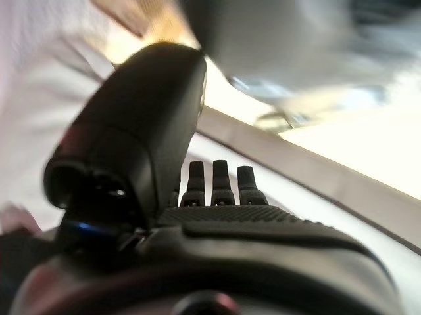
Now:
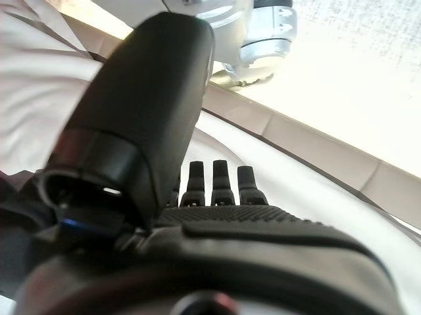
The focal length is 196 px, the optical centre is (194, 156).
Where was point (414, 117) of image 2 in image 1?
out of view
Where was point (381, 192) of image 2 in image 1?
out of view
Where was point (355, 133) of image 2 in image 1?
[419, 187]
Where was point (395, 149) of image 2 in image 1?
out of view
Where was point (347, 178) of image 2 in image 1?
[417, 242]
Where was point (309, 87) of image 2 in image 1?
[362, 135]
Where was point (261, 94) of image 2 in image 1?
[306, 140]
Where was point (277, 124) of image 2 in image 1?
[330, 176]
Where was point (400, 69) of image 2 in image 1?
out of view
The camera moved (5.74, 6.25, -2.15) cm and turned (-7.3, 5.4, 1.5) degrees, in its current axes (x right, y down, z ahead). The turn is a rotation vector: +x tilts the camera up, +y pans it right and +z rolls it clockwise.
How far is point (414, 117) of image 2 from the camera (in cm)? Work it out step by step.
In image 1: out of view, so can't triangulate
Estimated depth ≈ 49.6 cm
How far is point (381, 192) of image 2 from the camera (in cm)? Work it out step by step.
In image 1: out of view, so can't triangulate
Estimated depth ≈ 47.9 cm
